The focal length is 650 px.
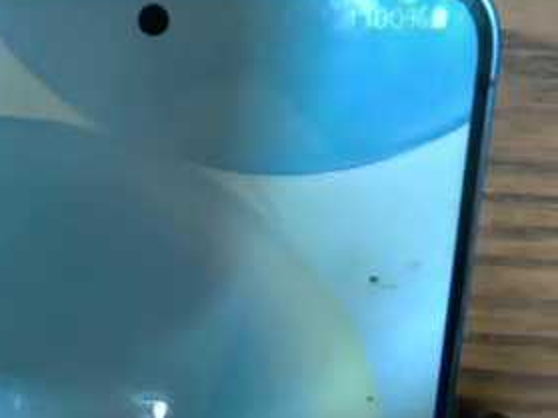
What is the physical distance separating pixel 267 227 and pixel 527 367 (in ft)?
0.154

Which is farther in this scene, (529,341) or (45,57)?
(529,341)

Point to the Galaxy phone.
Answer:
[159,253]

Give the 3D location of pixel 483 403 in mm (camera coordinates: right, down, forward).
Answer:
(29, 28, 101)

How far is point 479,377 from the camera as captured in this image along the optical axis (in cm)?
9.9

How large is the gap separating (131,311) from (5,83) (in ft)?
0.104

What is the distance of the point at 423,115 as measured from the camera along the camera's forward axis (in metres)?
0.078

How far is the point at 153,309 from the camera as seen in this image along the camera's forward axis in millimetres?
81

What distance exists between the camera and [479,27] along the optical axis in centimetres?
7.7

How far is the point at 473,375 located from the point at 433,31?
0.166 feet

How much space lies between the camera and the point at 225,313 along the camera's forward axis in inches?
3.23

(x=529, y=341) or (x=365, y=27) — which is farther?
(x=529, y=341)

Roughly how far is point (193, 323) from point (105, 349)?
12 mm

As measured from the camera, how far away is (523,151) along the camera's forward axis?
0.295ft

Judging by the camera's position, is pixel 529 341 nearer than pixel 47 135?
No

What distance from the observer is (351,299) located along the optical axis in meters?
0.084

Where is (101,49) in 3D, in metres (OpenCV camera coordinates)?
(-0.020, -0.018, 0.072)

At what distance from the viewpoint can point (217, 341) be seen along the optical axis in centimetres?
8.3
